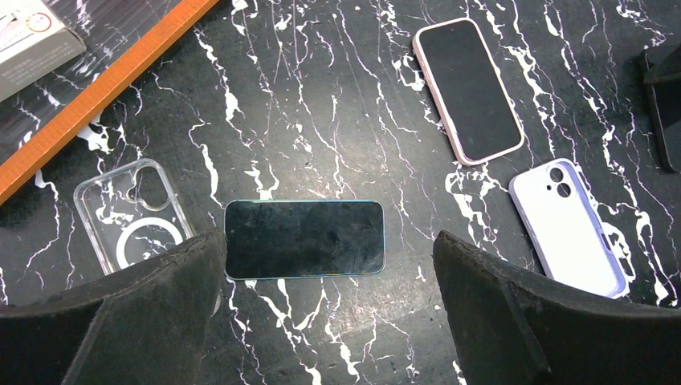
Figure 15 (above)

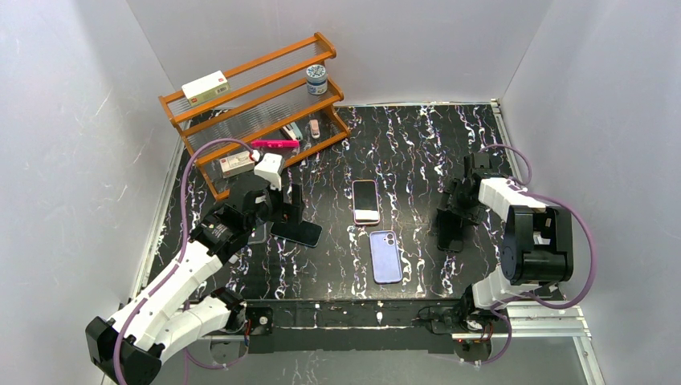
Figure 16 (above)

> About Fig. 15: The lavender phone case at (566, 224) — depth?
0.359 m
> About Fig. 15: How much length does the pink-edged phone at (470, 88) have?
0.151 m
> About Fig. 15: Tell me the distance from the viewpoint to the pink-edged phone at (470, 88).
0.355 m
